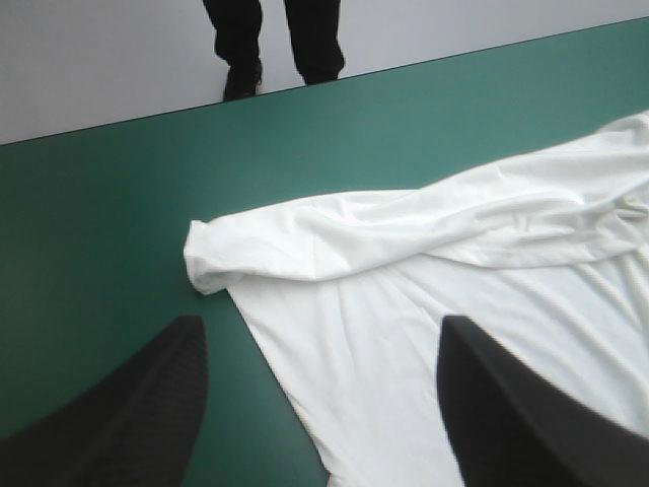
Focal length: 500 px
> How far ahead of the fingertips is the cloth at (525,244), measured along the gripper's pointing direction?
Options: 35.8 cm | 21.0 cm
35.8 cm
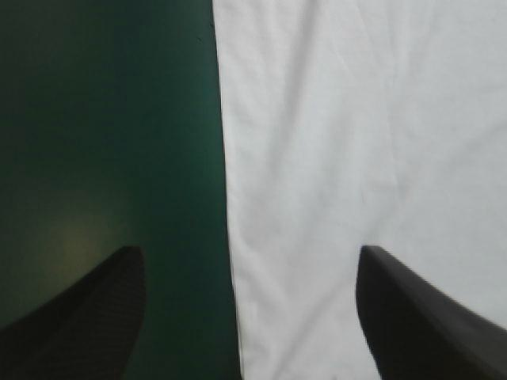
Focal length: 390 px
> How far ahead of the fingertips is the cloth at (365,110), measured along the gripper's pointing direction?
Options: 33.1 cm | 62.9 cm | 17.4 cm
17.4 cm
